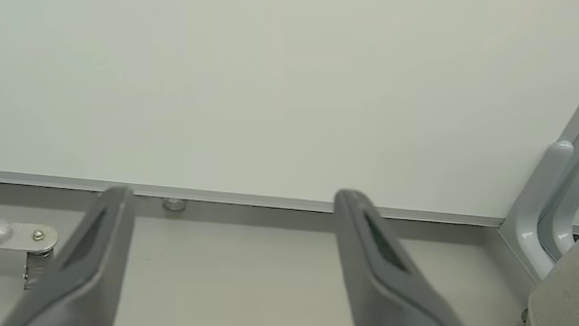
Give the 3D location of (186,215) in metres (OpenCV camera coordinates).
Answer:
(-0.181, 0.091, 0.863)

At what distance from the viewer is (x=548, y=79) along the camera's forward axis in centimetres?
77.6

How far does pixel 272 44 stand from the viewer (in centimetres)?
68.0

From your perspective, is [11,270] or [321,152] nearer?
[11,270]

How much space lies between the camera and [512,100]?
787 mm

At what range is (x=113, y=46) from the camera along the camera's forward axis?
644 millimetres

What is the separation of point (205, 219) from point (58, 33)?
1.283 ft

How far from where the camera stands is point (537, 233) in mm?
906

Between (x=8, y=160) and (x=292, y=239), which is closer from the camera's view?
(x=8, y=160)

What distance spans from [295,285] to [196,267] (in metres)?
0.158

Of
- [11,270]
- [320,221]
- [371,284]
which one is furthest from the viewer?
[320,221]

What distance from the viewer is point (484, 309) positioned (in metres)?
0.827

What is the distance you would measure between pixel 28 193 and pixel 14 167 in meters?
0.098

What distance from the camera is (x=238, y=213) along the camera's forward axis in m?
0.900

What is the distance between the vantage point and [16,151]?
27.36 inches

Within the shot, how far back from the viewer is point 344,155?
79.0 cm

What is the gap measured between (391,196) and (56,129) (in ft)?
1.755

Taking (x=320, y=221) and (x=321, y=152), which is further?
(x=320, y=221)

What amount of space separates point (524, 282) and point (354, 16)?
1.743 feet

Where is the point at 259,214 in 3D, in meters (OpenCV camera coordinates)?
(-0.055, 0.093, 0.909)

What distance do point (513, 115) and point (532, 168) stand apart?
115mm

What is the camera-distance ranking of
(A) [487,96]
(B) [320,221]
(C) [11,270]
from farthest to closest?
(B) [320,221] → (A) [487,96] → (C) [11,270]

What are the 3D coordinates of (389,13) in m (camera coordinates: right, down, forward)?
(0.127, -0.191, 0.686)
